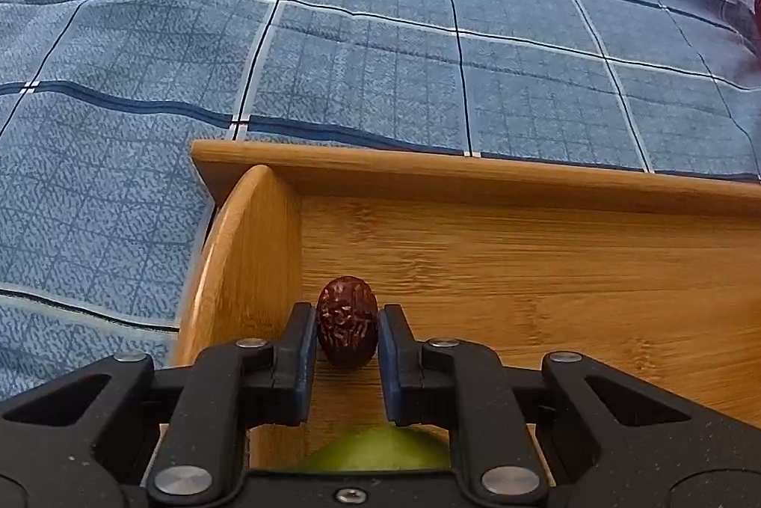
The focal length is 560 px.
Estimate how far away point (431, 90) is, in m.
0.28
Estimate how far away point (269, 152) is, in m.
0.20
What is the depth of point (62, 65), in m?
0.24
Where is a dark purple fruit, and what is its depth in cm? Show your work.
Position in the image: (346, 307)
Endpoints: (346, 276), (346, 366)
Size in pixels = 366 - 276 = 90 px
True size ≈ 2.8 cm
Depth = focal length * true size / size in pixels = 560 * 2.8 / 90 = 17.4 cm
